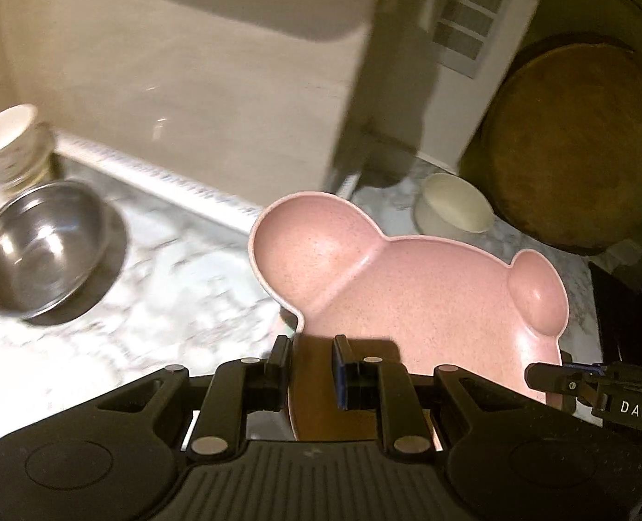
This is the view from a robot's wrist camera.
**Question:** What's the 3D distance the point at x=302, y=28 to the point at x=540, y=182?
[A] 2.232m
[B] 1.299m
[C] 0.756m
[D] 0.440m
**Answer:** [D] 0.440m

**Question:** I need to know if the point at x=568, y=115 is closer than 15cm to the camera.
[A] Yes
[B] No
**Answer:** [B] No

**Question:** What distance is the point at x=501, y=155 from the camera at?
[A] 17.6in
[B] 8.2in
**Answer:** [A] 17.6in

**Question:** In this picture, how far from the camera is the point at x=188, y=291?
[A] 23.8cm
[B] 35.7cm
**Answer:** [B] 35.7cm

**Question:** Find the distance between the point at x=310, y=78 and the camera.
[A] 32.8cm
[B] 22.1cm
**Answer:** [B] 22.1cm

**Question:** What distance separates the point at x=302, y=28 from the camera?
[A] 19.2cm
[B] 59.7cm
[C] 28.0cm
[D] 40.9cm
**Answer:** [A] 19.2cm

